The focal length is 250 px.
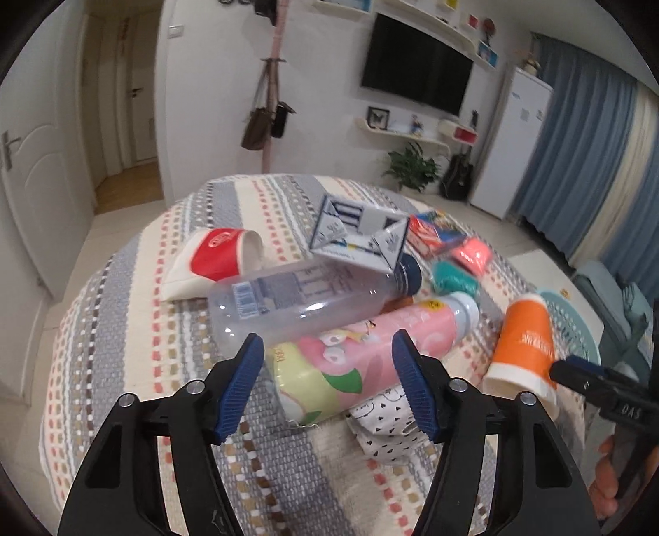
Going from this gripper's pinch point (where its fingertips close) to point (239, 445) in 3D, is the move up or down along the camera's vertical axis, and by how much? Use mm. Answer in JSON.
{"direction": "down", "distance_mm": 78}

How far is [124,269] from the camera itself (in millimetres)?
203

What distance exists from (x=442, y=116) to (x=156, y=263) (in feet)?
8.142

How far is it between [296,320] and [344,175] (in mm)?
1985

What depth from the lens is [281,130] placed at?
129.3 cm

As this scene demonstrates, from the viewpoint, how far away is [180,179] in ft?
4.854

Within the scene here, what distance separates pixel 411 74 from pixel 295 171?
1208mm

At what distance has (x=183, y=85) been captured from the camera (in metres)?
1.051

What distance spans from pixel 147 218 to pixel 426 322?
2018 mm

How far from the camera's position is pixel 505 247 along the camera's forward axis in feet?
6.468

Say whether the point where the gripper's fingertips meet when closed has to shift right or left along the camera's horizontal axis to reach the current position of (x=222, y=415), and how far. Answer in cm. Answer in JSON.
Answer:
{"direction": "left", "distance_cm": 3.4}

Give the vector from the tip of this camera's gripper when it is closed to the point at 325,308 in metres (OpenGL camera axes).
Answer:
(-0.003, 0.013, -0.027)

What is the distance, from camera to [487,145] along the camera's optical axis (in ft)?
6.968

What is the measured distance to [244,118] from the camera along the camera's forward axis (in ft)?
4.517

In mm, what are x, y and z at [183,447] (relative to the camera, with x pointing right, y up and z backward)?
(-38, -46, -46)

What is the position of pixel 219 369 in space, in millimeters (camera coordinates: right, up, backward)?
(-41, -36, -83)

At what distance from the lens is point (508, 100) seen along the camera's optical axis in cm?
160.0

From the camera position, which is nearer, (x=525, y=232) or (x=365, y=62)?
(x=365, y=62)

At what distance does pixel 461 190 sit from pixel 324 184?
2.606 m

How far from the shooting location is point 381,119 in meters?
1.689

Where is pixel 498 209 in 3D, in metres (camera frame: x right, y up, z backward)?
(1.850, 0.693, -2.312)

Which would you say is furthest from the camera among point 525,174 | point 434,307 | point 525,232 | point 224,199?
point 525,232

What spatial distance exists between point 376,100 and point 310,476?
6.769ft

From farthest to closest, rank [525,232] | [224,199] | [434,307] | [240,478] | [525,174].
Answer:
1. [525,232]
2. [525,174]
3. [224,199]
4. [434,307]
5. [240,478]

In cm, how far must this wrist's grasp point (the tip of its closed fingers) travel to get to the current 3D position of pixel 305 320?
2.5

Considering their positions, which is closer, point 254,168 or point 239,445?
point 239,445

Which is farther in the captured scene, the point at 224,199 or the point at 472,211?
the point at 472,211
